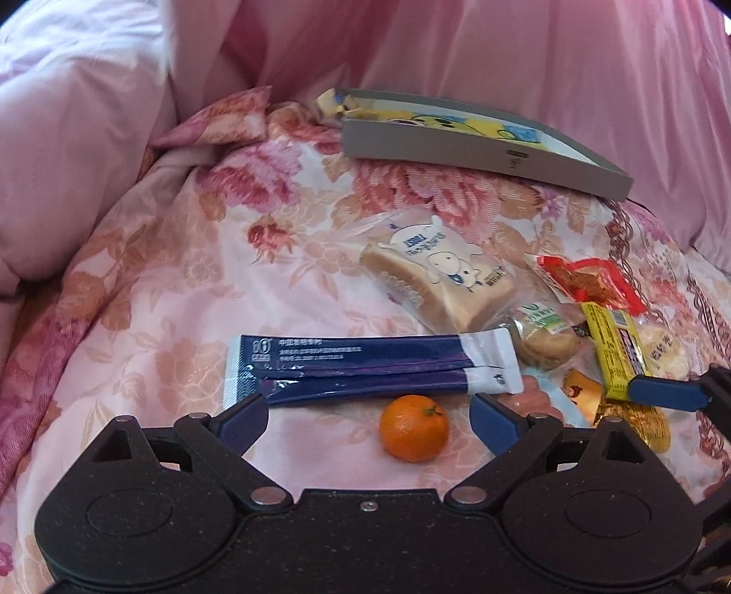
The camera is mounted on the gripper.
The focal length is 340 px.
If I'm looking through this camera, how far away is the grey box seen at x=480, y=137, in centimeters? Approx. 26 cm
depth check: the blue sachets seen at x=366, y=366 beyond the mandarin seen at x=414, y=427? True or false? True
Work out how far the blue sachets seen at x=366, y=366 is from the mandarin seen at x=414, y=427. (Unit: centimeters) Approx. 4 cm
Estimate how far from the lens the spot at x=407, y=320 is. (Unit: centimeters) Approx. 24 cm
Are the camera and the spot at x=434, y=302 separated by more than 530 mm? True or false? False
